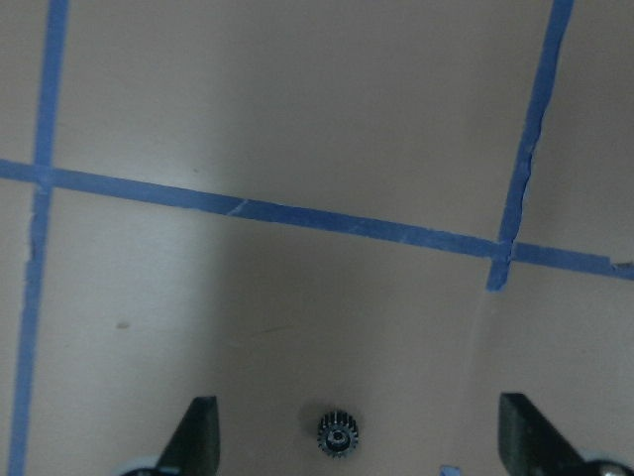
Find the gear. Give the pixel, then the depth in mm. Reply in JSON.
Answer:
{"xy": [337, 435], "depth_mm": 243}

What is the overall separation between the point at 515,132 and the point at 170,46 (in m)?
0.171

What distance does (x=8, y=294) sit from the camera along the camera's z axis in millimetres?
235

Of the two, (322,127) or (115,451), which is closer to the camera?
(322,127)

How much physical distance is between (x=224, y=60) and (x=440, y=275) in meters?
0.149

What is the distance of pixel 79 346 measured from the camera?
239 mm

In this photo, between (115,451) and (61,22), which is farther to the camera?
(115,451)

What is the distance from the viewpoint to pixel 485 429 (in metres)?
0.243

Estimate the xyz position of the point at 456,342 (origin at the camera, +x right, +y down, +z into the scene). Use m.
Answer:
(0.069, 0.054, 0.236)

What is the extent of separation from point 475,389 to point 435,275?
0.065 meters

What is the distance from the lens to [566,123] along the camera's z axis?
0.221 m

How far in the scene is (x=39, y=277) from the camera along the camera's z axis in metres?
0.234

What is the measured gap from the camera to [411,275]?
0.232 meters

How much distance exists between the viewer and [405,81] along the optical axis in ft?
0.719

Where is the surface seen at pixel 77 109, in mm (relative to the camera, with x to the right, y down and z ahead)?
(-118, -62, 222)

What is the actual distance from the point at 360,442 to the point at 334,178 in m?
0.141

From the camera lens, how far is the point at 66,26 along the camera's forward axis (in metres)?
0.217
